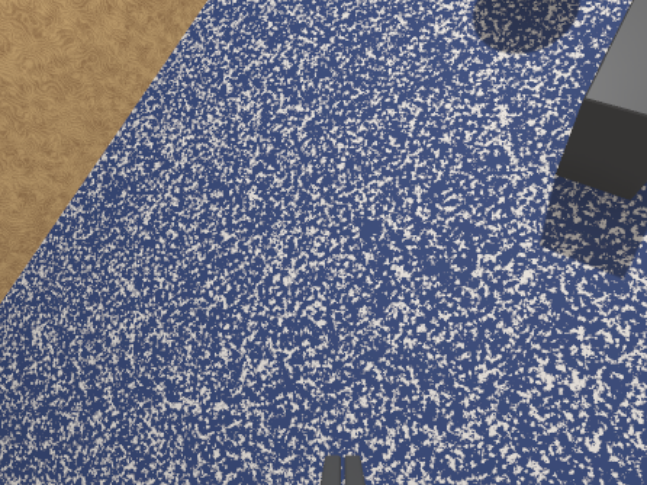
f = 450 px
Horizontal and vertical move so the jaws point at the box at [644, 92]?
right by 13.9 cm, then up by 10.4 cm
How far away from the viewer does the box sit?
20.6 cm
How far does the hand need to go straight ahead to be even with the spot at [549, 50]?
25.1 cm
Is the spot at [134, 394] less than 20 cm from where the fingers end? Return a boolean.
false
teleop check: sideways distance from claw to the spot at [151, 436]?
left by 15.1 cm
how to center the jaws on the spot at [549, 50]? left or right, up or down, how much
right by 14.9 cm, then up by 14.5 cm
How far off is the spot at [151, 436] from whoever took this picture?
35.6 cm
